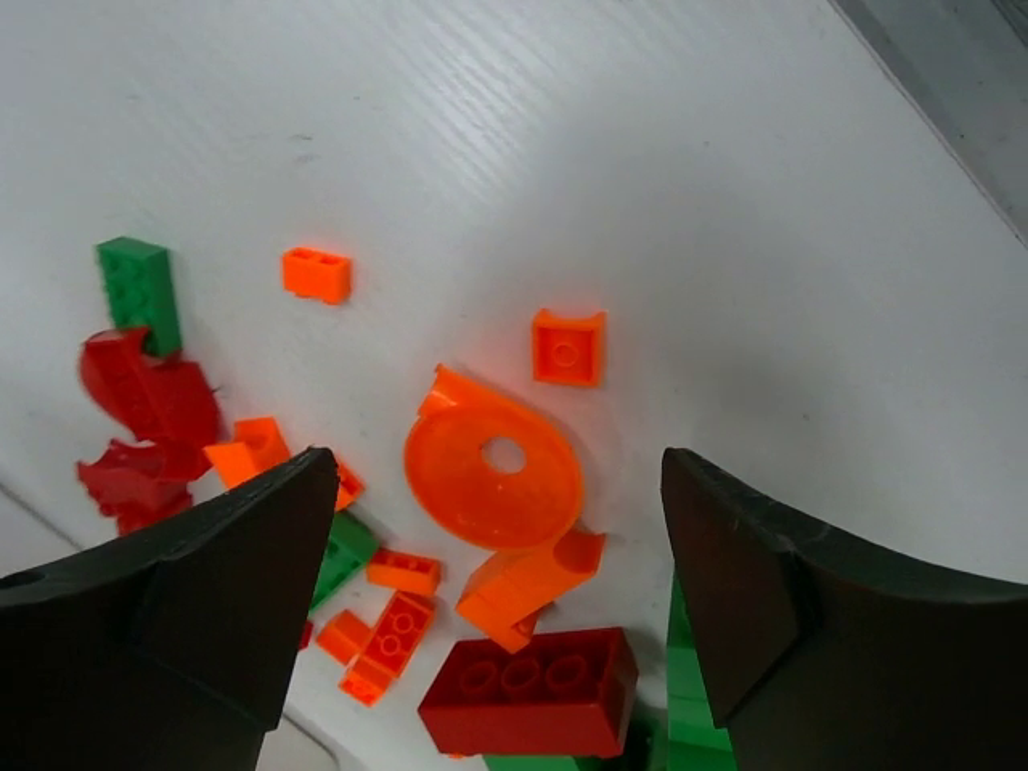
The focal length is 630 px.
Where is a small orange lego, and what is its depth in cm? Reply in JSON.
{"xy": [566, 344], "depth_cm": 14.6}
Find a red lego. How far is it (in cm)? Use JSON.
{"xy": [558, 697], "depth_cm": 18.4}
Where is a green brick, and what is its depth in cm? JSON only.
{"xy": [137, 269], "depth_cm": 17.0}
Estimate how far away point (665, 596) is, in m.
0.187
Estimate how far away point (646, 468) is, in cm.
16.7
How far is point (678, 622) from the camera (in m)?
0.159
